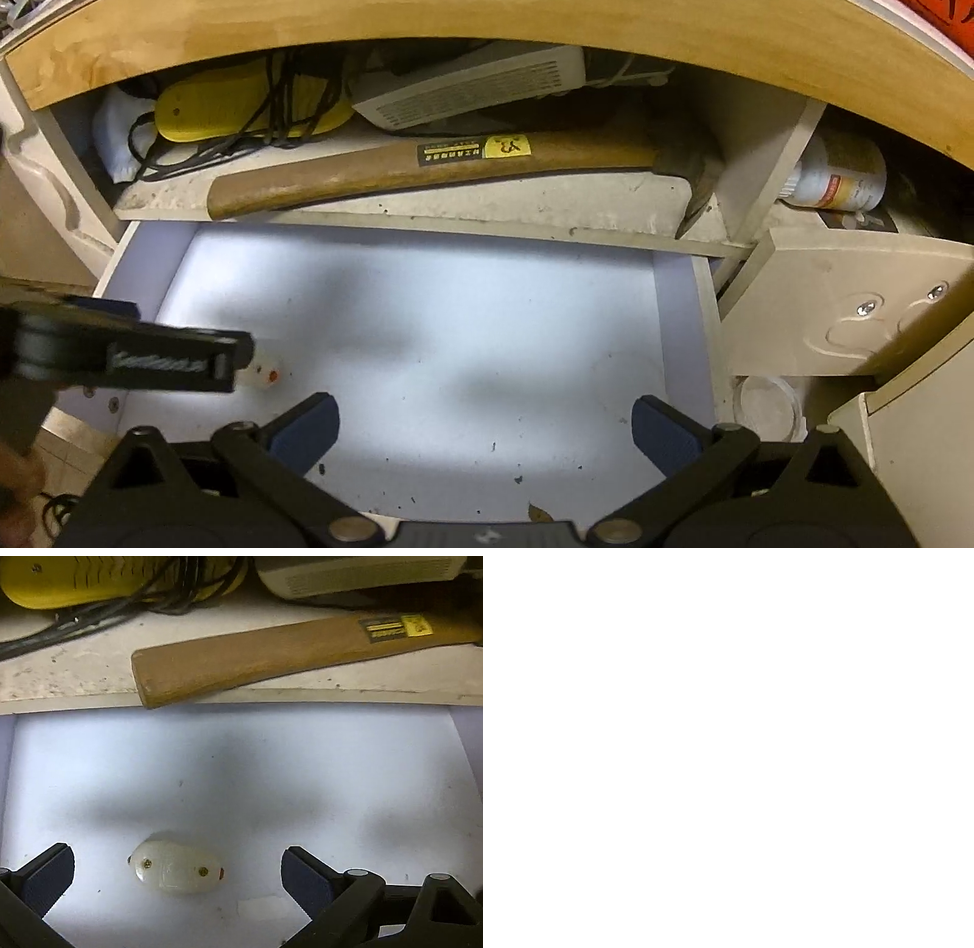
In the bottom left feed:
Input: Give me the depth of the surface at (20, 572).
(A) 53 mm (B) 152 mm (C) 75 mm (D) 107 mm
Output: B
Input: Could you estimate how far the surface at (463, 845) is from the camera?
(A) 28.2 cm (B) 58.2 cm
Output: A
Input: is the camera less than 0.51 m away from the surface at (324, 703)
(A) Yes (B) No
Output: A
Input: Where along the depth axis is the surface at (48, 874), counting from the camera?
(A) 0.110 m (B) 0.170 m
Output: A
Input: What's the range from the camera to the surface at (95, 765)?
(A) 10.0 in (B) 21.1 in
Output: A
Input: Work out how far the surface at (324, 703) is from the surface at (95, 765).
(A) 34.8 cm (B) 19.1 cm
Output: B
